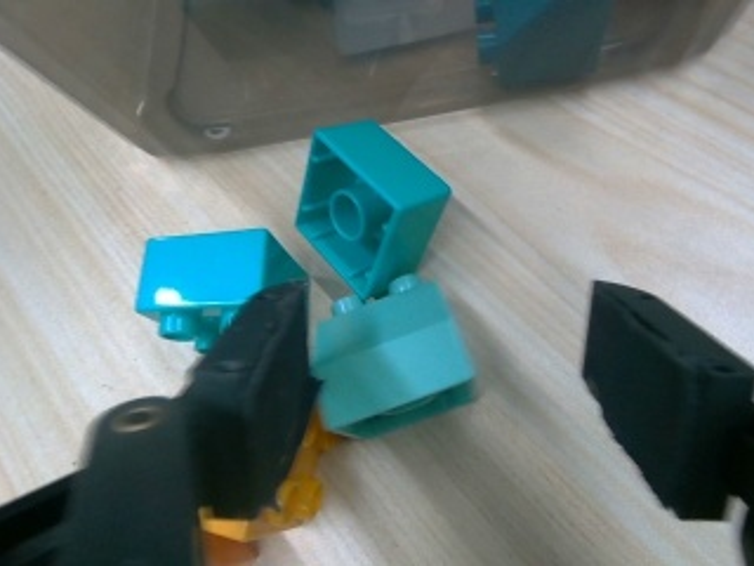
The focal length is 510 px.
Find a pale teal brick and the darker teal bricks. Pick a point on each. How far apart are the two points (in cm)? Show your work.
Pale teal brick: at (397, 359), depth ≈ 10.4 cm
Darker teal bricks: at (371, 206), depth ≈ 12.4 cm
Offset across the image ≈ 3.5 cm
Depth offset = 12.4 - 10.4 = 2.0 cm
Straight-line distance = √(offset across the image² + depth offset²) = √(3.5² + 2.0²) = 4.0 cm
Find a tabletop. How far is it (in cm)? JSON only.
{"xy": [731, 178], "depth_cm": 14.0}
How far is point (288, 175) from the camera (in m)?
0.164
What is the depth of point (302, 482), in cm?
11.5
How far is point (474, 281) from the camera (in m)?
0.141
